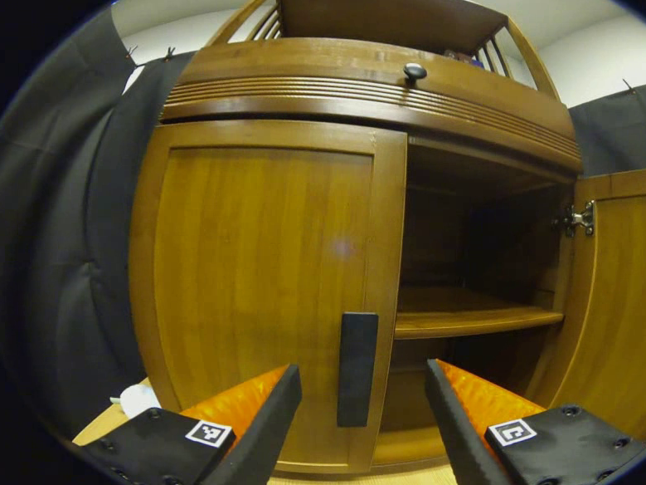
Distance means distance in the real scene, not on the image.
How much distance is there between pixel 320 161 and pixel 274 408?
0.215 meters

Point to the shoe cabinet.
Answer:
(364, 93)

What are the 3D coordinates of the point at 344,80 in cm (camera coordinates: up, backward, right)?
(19.5, -23.2, 1.5)

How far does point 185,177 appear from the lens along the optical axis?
230mm

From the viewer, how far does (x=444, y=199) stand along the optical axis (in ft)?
1.763

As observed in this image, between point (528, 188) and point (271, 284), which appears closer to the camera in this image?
point (271, 284)

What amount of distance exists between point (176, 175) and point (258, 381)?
0.221m

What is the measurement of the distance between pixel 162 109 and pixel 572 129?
0.547 m

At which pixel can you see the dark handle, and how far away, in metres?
(357, 369), 0.208 metres

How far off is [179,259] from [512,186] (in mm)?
469

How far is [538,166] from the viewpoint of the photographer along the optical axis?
0.233 meters

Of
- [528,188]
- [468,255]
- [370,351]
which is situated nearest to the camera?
[370,351]

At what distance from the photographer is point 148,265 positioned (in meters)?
0.230

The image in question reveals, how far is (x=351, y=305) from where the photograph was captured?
23.9 centimetres

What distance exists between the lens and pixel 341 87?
0.230 meters

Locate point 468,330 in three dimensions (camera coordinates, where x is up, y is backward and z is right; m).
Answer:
(-0.111, -0.243, 0.155)

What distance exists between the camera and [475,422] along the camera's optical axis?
0.067 metres

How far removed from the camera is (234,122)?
22.5cm

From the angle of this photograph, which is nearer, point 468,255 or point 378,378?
point 378,378
